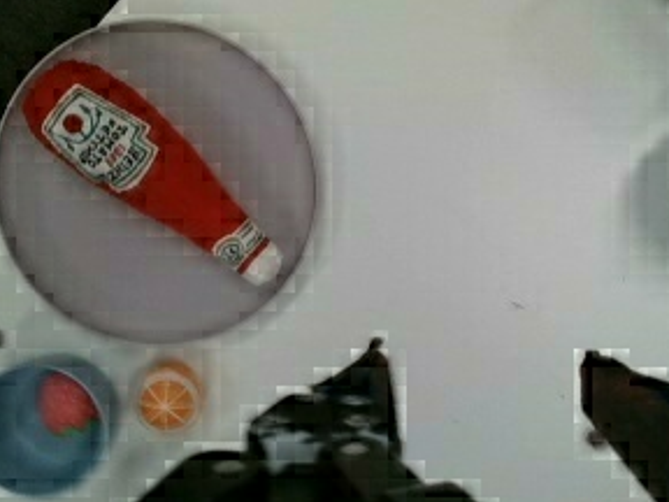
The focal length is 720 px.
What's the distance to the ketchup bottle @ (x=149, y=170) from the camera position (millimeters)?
520
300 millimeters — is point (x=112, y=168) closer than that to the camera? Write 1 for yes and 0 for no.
0
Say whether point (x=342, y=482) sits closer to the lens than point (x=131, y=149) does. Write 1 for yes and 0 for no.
1
